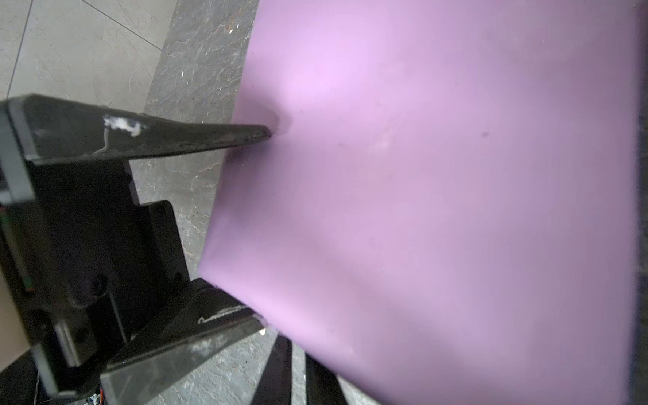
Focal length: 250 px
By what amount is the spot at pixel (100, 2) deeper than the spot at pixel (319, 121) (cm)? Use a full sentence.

From the camera, the spot at pixel (100, 2) is more distant than the spot at pixel (319, 121) by 34 cm.

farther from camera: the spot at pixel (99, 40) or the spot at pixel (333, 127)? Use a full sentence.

Of the pair the spot at pixel (99, 40) and the spot at pixel (333, 127), the one farther out is the spot at pixel (99, 40).

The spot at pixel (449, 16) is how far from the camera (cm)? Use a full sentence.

The distance between the lens and the spot at pixel (449, 16) is 7 cm.

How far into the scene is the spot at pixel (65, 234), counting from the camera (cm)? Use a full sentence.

The camera sees the spot at pixel (65, 234) at a depth of 8 cm.

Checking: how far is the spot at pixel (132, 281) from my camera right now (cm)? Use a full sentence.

The photo places the spot at pixel (132, 281) at a depth of 11 cm.

